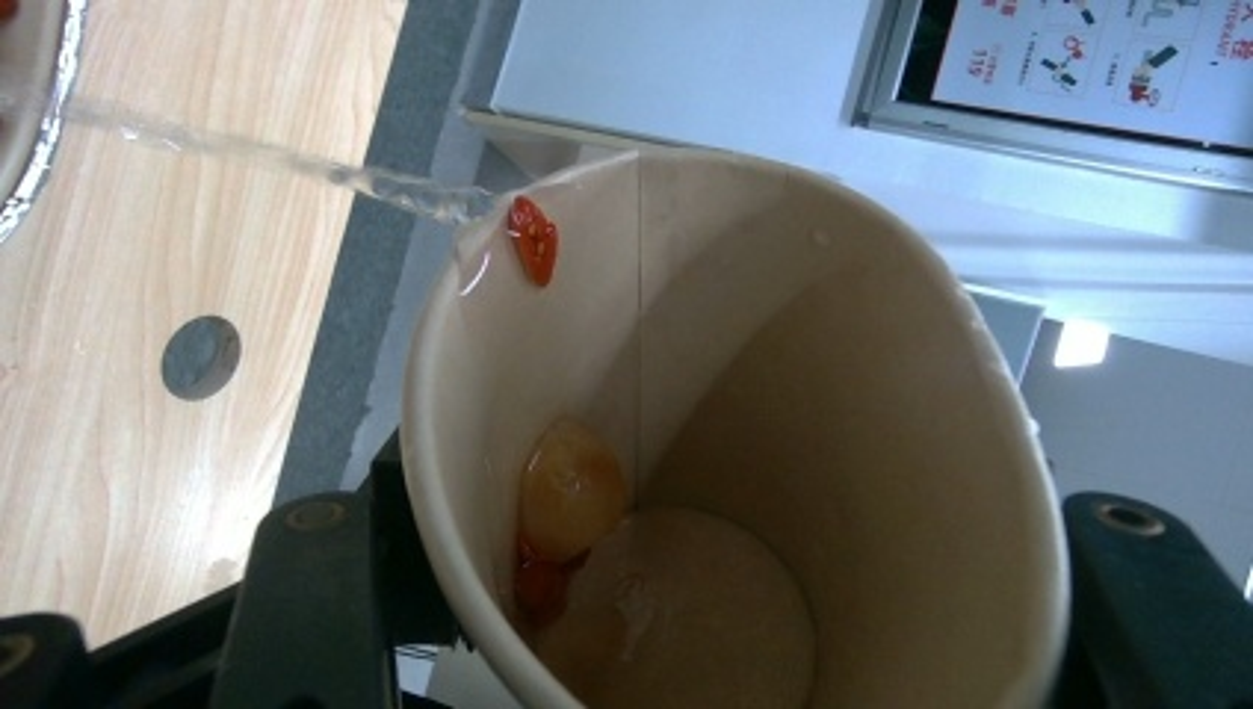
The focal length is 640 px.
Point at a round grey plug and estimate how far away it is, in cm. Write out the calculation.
Location: (199, 355)
Opposite edges: (169, 390), (231, 328)
Size in pixels = sqrt((231 - 169)^2 + (390 - 328)^2) = 88 px
Real size: about 4.6 cm
Depth = focal length * real size / size in pixels = 640 * 4.6 / 88 = 33.5 cm
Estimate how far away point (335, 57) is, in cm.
39.1
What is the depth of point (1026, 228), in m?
1.380
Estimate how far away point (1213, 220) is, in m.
1.207
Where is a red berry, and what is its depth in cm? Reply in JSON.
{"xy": [533, 237], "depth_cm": 9.4}
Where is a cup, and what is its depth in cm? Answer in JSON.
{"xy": [855, 385], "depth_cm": 10.2}
